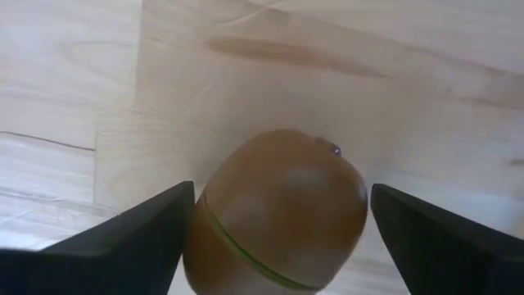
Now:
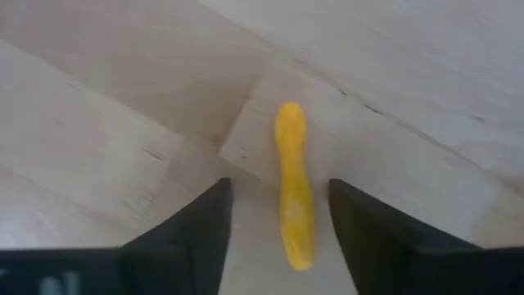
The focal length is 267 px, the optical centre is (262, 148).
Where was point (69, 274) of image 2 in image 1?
on the gripper
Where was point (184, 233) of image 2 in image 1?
on the gripper
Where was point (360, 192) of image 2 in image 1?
on the gripper
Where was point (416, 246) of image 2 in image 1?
on the gripper
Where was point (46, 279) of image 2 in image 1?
on the gripper
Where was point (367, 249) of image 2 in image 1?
on the gripper
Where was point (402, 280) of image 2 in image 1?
on the gripper
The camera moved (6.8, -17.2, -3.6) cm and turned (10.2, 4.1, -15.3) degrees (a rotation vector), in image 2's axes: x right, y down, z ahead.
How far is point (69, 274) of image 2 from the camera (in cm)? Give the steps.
Same point in image 1: it moves with the camera, so can't triangulate
Estimated depth: about 3.5 cm
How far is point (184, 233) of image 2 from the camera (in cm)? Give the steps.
Same point in image 1: it moves with the camera, so can't triangulate
Estimated depth: about 6.0 cm
